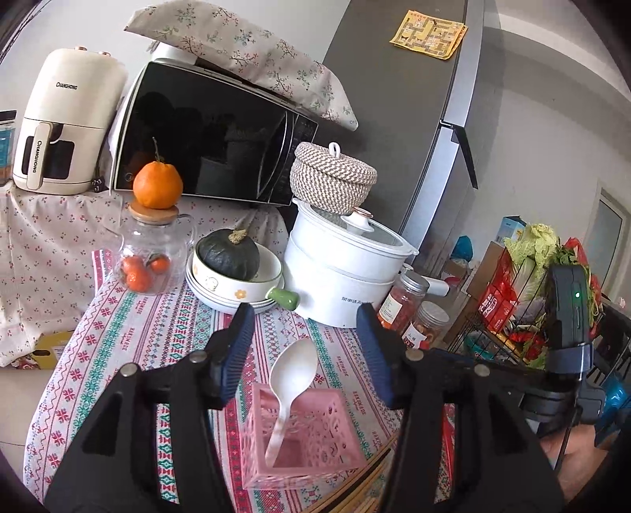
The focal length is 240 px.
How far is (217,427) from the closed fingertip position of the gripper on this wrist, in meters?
0.180

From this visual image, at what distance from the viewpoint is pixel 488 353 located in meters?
0.374

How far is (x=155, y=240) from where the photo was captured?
0.309 meters

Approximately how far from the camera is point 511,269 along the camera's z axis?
368 mm

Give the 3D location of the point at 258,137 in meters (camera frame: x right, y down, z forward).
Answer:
(-0.101, -0.245, 0.490)

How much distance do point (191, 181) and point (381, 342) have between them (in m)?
0.466

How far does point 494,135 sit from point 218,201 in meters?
1.466

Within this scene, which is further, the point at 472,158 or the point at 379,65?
the point at 472,158

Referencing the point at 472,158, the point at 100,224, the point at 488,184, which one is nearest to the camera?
the point at 100,224

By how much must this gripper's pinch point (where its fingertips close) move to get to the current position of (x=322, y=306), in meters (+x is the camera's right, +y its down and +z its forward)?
(0.030, 0.061, 0.263)

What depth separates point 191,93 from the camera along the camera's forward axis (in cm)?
33.7

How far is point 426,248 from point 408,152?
0.914ft

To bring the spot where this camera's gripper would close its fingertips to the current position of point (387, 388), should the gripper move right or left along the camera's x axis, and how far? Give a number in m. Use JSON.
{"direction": "right", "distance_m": 0.028}

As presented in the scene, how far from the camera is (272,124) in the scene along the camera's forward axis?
1.613 ft

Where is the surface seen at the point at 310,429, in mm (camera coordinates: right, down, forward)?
(6, 175, 186)

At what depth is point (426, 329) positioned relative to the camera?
13.27 inches

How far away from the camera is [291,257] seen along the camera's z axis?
42.4cm

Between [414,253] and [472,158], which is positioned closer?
[414,253]

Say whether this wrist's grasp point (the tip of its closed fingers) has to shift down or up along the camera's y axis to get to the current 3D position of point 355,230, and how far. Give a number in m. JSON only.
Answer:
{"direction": "up", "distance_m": 0.065}

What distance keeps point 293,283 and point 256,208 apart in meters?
0.290

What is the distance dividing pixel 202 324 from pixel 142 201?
196 millimetres

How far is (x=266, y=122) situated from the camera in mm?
480

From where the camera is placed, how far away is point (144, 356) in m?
0.220

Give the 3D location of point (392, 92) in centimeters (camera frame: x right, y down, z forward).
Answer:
(26.9, -47.5, 59.3)

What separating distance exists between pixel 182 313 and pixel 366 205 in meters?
0.559

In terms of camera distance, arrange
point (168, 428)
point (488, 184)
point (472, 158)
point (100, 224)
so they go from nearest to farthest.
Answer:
point (168, 428), point (100, 224), point (472, 158), point (488, 184)

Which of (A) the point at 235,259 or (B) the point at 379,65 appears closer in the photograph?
(A) the point at 235,259
